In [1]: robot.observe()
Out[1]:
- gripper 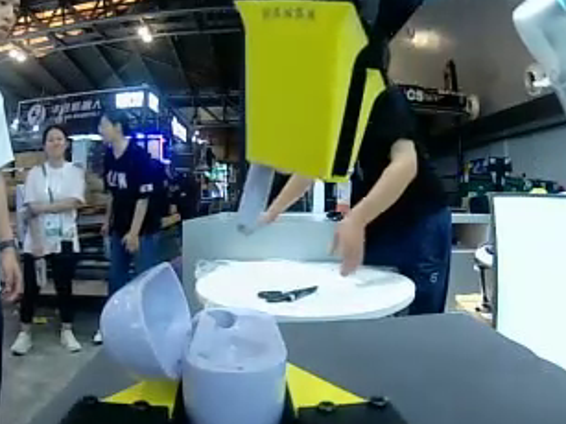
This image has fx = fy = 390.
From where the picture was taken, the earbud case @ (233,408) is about 83 mm away.
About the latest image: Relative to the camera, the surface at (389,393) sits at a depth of 420 mm.
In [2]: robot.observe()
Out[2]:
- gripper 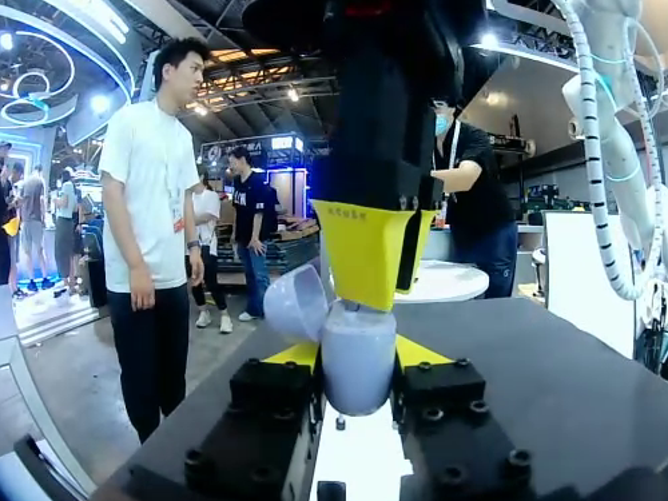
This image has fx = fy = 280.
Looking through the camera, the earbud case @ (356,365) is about 89 mm away.
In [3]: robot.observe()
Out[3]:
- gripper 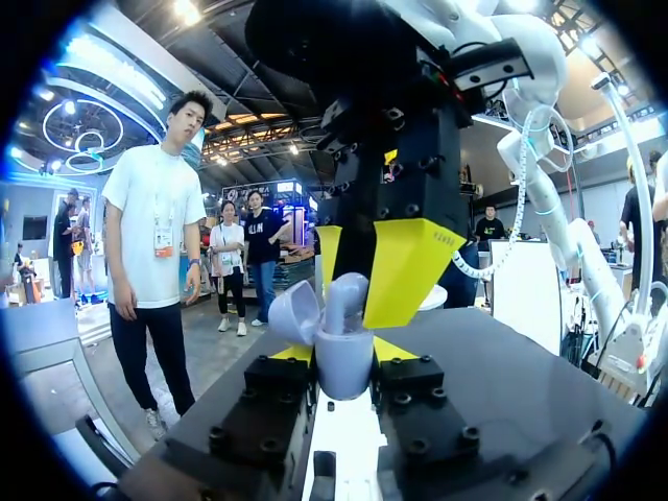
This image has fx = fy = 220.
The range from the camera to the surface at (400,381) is 66 mm.
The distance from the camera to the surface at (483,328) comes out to 494 mm.
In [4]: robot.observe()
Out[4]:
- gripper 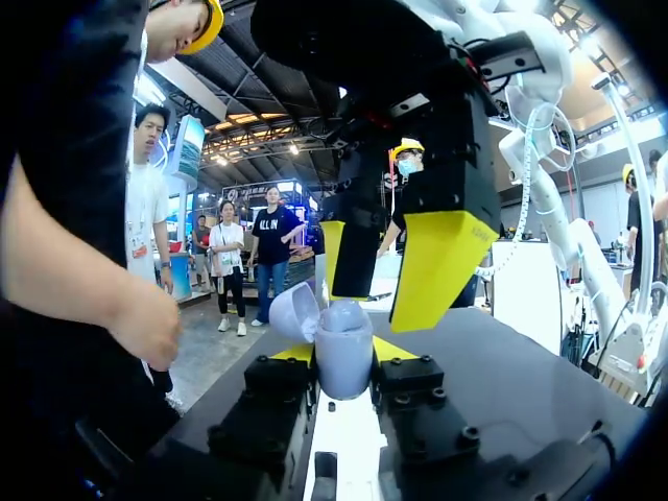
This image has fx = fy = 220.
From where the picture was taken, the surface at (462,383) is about 279 mm away.
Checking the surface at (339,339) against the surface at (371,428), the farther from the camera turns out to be the surface at (371,428).
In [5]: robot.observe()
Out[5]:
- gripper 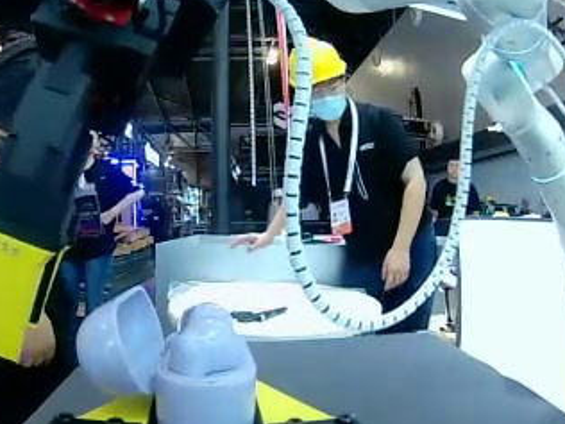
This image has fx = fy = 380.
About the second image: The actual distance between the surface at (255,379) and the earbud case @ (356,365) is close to 33 mm.
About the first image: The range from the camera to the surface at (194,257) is 1524 mm.
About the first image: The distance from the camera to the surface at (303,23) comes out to 72 mm.
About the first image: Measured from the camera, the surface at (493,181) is 4896 mm away.
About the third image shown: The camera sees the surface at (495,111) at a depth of 2586 mm.
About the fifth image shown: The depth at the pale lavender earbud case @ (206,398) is 69 mm.
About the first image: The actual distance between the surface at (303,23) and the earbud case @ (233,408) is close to 86 mm.
